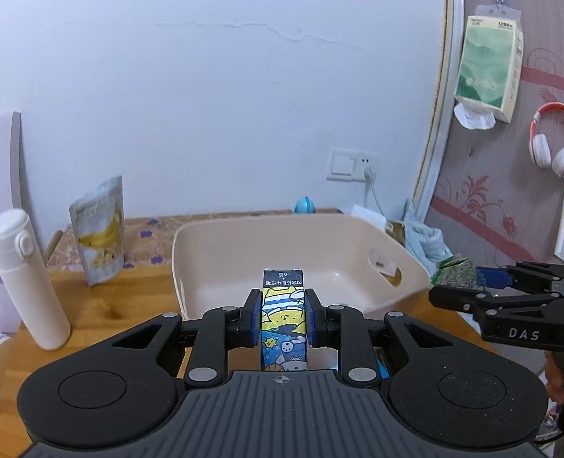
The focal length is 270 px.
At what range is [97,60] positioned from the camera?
0.384 meters

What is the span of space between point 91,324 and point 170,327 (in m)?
0.330

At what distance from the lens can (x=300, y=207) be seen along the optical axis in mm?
634

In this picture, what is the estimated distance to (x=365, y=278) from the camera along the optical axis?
0.433 meters

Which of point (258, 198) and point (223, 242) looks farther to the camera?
point (258, 198)

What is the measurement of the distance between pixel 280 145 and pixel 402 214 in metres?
0.547

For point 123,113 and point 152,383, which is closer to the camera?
point 152,383

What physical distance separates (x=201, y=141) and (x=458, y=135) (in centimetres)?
78.7

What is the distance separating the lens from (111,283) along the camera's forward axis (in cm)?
38.0

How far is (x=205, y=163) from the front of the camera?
595mm

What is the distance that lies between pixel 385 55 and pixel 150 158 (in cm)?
67.8

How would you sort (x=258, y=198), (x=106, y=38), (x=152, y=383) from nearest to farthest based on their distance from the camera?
1. (x=152, y=383)
2. (x=106, y=38)
3. (x=258, y=198)

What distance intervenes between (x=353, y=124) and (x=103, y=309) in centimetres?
71.2

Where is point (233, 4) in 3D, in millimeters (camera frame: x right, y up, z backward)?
(-107, 491, -432)

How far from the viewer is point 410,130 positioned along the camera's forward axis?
0.769 metres

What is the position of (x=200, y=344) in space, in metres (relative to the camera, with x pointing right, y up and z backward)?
(-0.025, -0.035, -0.075)

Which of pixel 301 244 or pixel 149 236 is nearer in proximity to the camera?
pixel 301 244

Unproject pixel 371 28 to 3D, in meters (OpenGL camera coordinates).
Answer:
(0.243, 0.549, -0.559)

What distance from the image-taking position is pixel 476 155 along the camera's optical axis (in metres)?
0.668

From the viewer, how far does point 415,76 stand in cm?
67.9

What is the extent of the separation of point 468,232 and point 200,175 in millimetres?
814

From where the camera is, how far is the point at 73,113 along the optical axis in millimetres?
414

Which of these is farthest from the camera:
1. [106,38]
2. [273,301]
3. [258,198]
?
[258,198]
